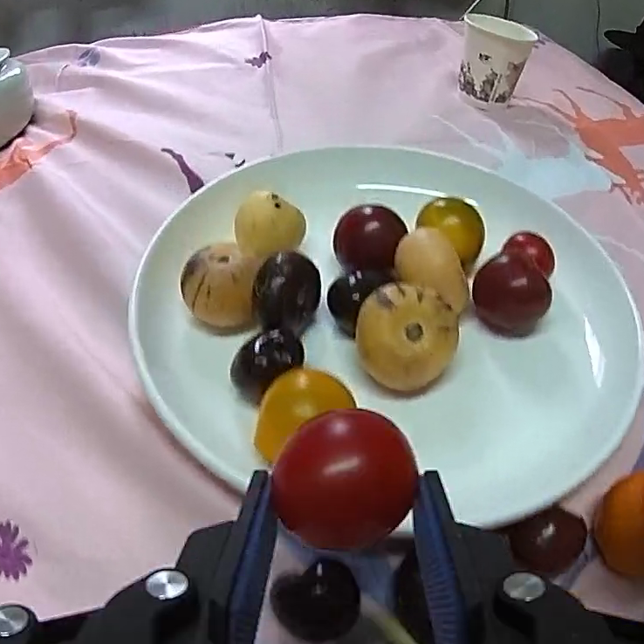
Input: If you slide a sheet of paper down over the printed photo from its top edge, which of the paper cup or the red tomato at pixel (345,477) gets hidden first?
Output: the paper cup
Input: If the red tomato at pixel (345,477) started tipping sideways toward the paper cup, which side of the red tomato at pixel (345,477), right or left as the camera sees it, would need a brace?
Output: right
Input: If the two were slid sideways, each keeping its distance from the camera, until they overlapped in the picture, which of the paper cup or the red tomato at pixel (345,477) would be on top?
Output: the red tomato
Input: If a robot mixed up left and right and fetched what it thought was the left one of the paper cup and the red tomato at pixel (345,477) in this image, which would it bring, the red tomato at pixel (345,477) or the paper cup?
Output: the paper cup
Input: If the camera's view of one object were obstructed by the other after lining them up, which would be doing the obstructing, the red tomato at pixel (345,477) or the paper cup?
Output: the red tomato
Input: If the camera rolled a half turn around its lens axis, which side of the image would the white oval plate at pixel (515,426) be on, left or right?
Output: left
